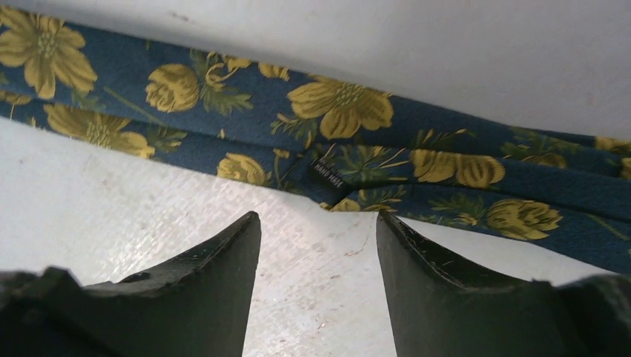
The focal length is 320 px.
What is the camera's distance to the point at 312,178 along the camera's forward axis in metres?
0.144

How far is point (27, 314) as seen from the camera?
3.6 centimetres

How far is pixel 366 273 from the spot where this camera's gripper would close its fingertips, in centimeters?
5.5

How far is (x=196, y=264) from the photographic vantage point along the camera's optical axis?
87 mm

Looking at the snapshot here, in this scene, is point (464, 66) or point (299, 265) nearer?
point (464, 66)

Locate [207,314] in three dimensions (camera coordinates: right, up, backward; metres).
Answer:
(-0.028, -0.034, -0.080)

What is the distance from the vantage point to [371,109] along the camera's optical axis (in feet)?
0.442

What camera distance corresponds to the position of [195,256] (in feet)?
0.303

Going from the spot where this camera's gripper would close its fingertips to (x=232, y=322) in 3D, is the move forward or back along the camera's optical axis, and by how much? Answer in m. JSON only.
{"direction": "back", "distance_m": 0.047}

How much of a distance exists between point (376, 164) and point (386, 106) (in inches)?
0.97

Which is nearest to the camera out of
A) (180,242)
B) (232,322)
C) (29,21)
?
(232,322)

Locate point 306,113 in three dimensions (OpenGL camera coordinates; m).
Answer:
(-0.005, 0.028, -0.136)

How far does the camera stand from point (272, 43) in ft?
0.452

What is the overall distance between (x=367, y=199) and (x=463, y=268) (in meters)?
0.064

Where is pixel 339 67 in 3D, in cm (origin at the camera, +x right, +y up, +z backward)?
(0.9, 4.9, -13.9)

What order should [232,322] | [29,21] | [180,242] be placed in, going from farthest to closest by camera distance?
1. [180,242]
2. [29,21]
3. [232,322]

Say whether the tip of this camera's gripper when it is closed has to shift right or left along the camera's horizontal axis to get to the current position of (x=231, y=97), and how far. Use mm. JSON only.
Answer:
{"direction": "left", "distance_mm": 36}

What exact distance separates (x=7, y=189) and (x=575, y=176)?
277mm

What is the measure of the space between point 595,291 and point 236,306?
9.8 cm

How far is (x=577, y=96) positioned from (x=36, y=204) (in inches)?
11.03

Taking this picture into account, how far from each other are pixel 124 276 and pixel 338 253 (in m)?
0.133

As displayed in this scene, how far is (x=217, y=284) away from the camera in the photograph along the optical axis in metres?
0.088

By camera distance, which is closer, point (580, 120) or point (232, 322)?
point (232, 322)

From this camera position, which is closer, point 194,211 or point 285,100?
point 285,100

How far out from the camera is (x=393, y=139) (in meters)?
0.137

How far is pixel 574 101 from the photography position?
13.7 cm

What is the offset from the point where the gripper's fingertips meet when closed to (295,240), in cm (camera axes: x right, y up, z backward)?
(-1.2, -1.6, -2.6)
